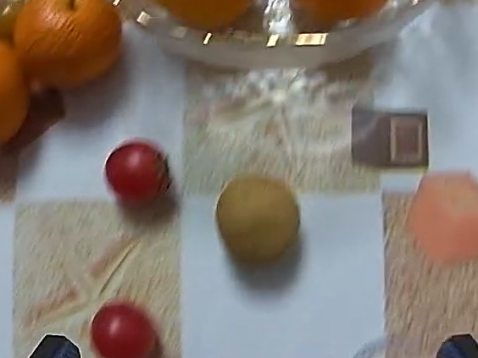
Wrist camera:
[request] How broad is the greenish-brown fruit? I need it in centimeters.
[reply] 2.3 cm
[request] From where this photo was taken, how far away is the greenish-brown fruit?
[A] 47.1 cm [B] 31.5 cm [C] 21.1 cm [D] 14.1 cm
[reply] D
